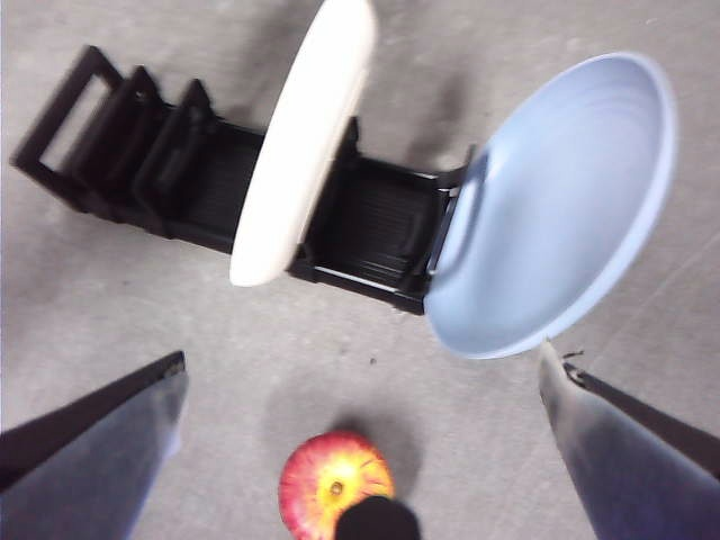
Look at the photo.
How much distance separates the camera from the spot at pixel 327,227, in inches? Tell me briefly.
Roughly 16.3 inches.
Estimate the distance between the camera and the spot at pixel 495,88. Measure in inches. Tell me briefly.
Looks like 18.0 inches.
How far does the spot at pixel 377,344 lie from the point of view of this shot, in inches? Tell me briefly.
The depth is 15.3 inches.
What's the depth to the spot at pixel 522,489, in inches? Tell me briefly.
The depth is 13.6 inches.
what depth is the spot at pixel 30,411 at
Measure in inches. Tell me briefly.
About 15.2 inches from the camera.
